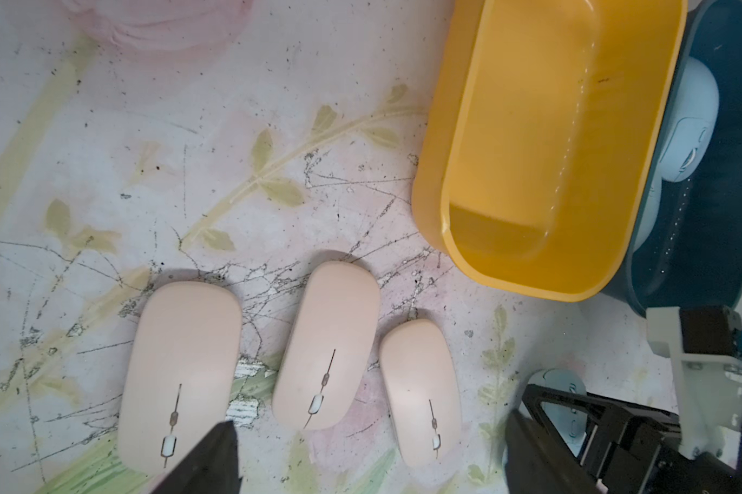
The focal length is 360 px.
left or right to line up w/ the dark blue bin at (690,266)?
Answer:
Right.
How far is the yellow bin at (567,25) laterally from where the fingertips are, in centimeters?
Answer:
Right: 15.7 centimeters.
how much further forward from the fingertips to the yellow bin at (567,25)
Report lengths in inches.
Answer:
10.8 inches.
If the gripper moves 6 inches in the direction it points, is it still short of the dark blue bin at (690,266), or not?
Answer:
Yep.
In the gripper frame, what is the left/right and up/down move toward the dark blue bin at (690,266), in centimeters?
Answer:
Right: 31.3 centimeters, down: 9.9 centimeters.
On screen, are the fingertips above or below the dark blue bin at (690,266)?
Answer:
Below.
